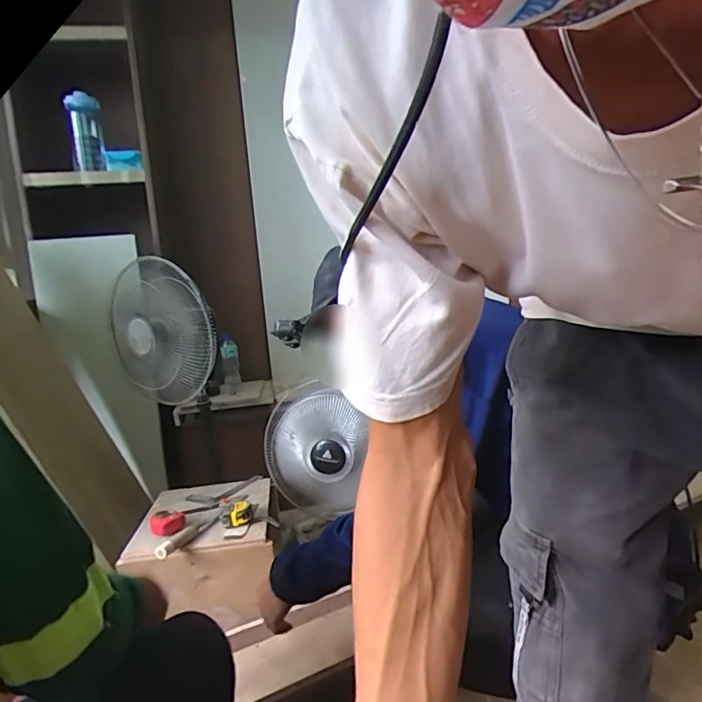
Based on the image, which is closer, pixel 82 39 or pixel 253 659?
pixel 253 659

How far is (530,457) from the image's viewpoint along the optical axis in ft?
1.558

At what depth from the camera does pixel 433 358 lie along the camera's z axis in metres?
0.293

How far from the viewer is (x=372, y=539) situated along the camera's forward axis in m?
0.324

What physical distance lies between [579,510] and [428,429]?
20.7 centimetres

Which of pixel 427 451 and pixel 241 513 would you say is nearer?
pixel 427 451

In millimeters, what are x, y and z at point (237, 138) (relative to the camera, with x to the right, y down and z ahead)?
(-455, -851, 1992)

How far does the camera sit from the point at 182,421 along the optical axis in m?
1.729

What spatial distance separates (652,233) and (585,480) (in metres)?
0.296

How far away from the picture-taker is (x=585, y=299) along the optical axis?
281 millimetres

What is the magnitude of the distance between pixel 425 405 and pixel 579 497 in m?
0.224

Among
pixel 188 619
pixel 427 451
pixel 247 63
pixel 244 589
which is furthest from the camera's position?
pixel 247 63

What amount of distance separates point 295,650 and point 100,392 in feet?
3.783

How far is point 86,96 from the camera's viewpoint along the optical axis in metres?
1.622

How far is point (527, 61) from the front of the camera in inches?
7.58

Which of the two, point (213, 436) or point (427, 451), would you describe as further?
point (213, 436)

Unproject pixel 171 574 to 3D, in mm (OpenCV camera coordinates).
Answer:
(-367, 457, 1016)

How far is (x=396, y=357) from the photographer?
0.294 metres

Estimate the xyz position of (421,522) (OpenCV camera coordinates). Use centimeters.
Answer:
(4.6, 11.1, 32.2)

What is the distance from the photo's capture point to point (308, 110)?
0.261m

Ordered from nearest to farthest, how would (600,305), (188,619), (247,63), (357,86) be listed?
(357,86), (600,305), (188,619), (247,63)

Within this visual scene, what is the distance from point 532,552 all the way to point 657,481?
12.7 cm

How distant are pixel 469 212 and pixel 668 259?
93mm
